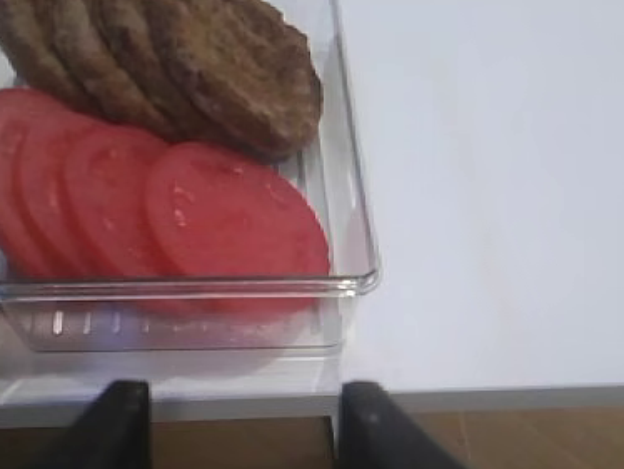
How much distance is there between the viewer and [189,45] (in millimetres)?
310

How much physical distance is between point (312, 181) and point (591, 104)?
15.1 cm

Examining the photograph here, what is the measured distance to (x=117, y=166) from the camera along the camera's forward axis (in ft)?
0.974

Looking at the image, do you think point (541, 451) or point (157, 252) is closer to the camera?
point (157, 252)

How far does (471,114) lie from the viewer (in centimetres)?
40.0

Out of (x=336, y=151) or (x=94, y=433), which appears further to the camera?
(x=336, y=151)

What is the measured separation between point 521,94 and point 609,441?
34.28 inches

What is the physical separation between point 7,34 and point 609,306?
0.841ft

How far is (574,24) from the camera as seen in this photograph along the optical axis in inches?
17.82

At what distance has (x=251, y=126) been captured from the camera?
1.066ft

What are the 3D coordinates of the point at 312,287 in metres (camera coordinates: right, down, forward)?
(0.000, 0.018, 0.270)

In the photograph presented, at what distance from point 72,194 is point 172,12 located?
0.289 feet

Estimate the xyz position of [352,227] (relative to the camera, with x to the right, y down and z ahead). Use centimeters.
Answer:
(1.7, -0.3, 34.2)

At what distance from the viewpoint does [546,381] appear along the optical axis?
1.008 feet

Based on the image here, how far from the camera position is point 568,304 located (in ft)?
1.091

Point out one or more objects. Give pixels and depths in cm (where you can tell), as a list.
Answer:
- patties [162,42]: 31.3 cm
- clear container [352,257]

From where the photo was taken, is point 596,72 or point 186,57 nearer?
point 186,57

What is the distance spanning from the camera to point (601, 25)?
1.488 ft
